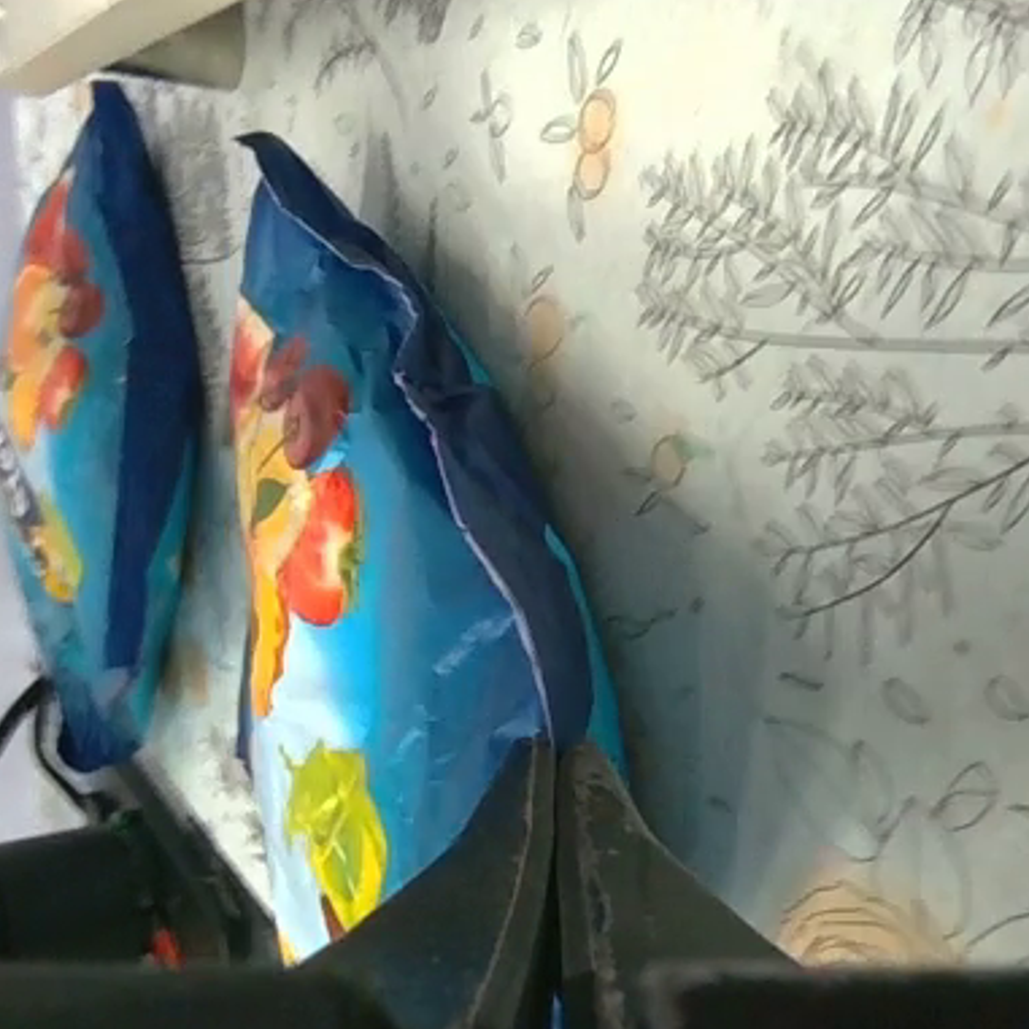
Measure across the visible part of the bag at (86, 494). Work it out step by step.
Actual size ≈ 25.4 cm
Opposite edges: (58, 749), (129, 105)
Size in the image = √((129 - 58)² + (749 - 105)²) = 648 px
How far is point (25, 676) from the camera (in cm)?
73.1
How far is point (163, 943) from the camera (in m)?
0.460
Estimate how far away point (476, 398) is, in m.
0.196
